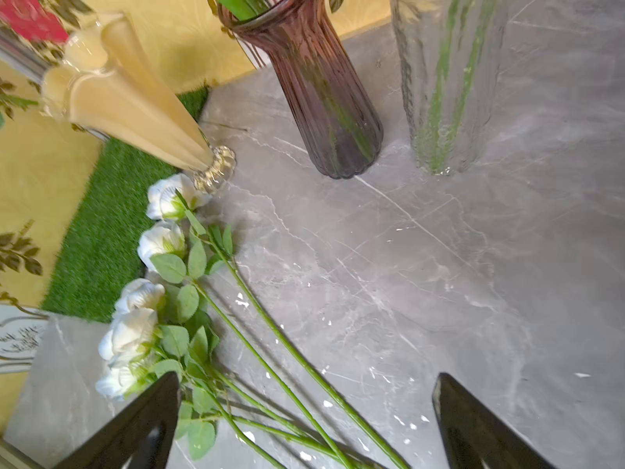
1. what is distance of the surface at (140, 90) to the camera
304mm from the camera.
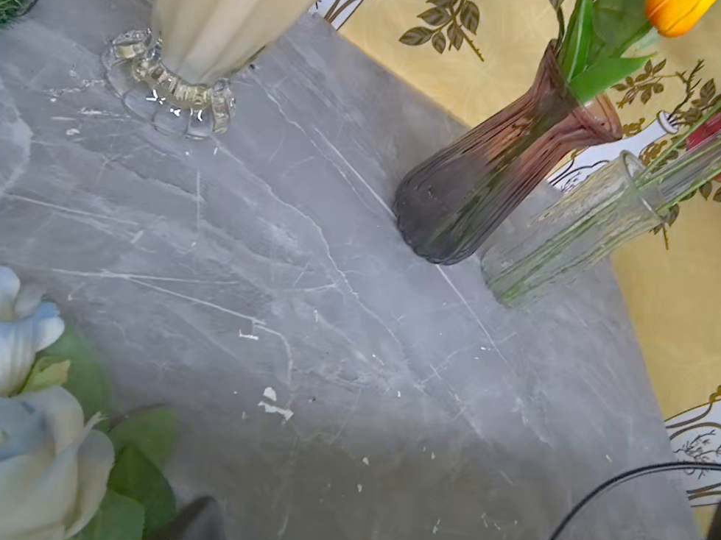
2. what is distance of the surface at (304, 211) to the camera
439mm from the camera.
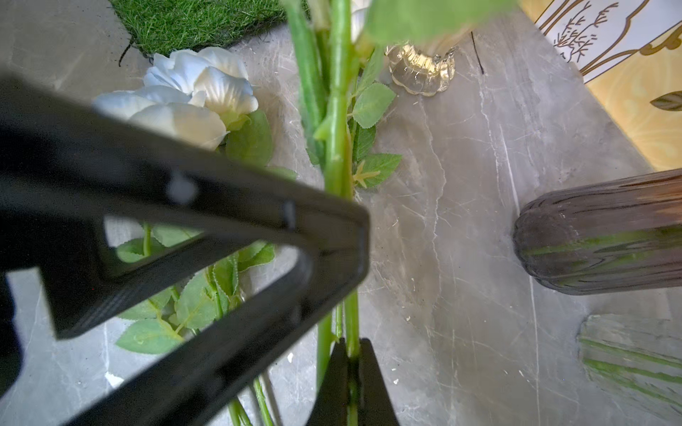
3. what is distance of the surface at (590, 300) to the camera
273mm from the camera.
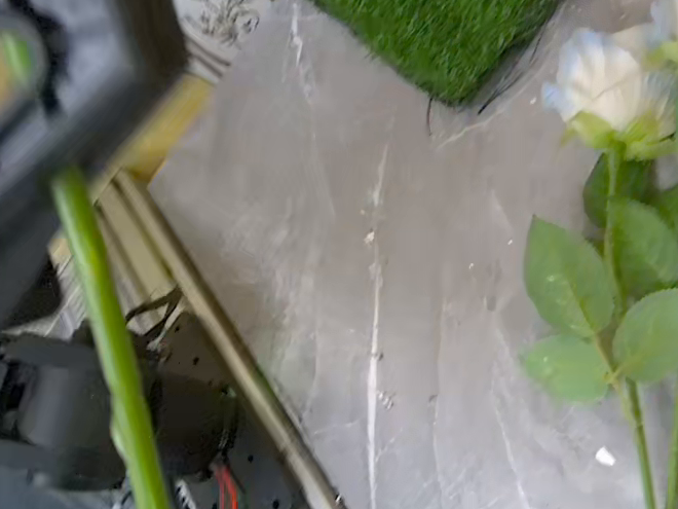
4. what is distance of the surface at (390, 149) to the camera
498mm from the camera.
